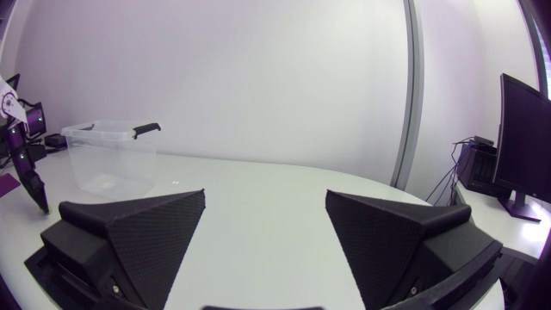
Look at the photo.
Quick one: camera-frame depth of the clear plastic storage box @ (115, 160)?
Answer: 33.2 cm
